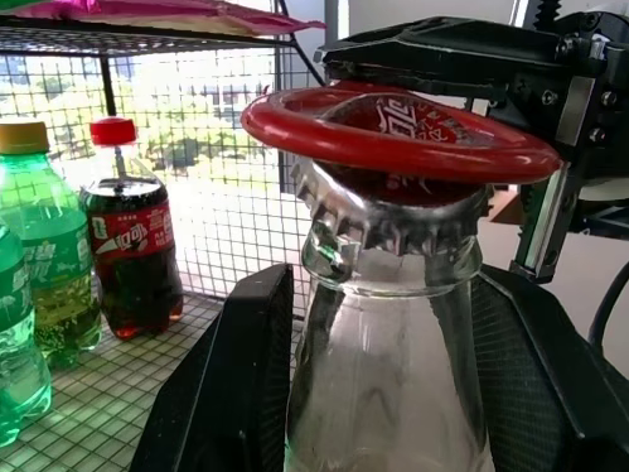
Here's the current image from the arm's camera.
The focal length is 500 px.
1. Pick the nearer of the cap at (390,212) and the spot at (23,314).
cap at (390,212)
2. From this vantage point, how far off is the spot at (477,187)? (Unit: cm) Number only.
7.2
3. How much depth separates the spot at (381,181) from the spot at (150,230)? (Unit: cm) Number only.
27.2
